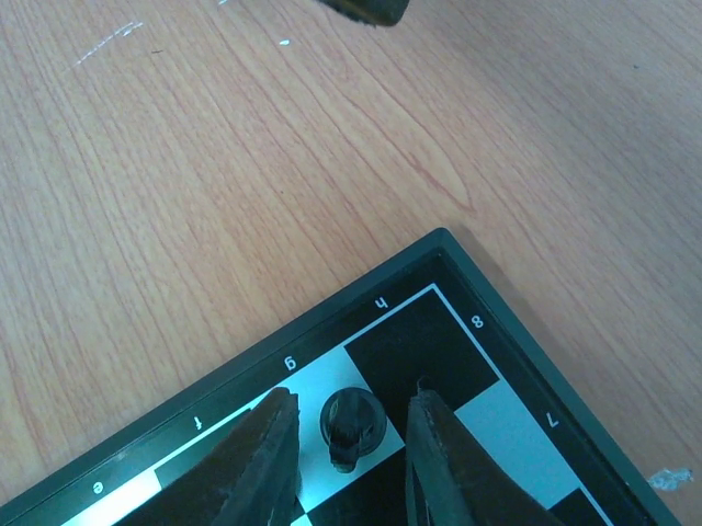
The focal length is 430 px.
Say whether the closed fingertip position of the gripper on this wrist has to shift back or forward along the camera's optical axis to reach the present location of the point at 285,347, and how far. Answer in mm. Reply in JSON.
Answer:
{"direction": "forward", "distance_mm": 31}

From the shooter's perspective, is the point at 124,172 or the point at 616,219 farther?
the point at 124,172

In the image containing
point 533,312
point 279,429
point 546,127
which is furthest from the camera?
point 546,127

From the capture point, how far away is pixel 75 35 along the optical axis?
0.648 ft

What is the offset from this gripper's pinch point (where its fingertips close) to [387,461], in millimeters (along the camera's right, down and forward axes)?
(9, 19, 18)

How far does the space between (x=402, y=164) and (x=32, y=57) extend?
17.9 cm

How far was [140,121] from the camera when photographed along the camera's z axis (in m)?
0.178

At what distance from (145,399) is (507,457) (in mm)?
114

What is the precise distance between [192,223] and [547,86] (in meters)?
0.146

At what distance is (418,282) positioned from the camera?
0.128 meters

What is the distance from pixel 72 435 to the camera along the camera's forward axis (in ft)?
0.461

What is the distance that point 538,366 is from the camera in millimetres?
118

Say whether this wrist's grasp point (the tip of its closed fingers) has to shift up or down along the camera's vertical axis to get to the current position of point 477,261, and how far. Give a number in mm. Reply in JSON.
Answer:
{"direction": "up", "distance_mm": 34}

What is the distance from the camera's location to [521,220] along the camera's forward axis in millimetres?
149

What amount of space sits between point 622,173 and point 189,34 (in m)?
0.187

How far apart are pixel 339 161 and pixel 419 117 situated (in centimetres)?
3.6

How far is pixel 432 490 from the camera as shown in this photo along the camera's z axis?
2.45 inches

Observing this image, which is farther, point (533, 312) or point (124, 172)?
point (124, 172)

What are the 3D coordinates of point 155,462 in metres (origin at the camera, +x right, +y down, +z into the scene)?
(-0.055, 0.056, 0.119)

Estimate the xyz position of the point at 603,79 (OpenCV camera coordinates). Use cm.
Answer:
(9.7, -7.0, 16.3)

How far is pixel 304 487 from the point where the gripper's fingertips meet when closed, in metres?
0.035

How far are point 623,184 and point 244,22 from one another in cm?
16.9

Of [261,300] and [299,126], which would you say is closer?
[261,300]

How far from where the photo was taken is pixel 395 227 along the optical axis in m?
0.153

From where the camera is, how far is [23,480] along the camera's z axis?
138 millimetres

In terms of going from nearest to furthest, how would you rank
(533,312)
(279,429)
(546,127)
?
1. (279,429)
2. (533,312)
3. (546,127)

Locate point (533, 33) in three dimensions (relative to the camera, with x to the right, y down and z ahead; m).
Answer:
(0.074, -0.093, 0.173)
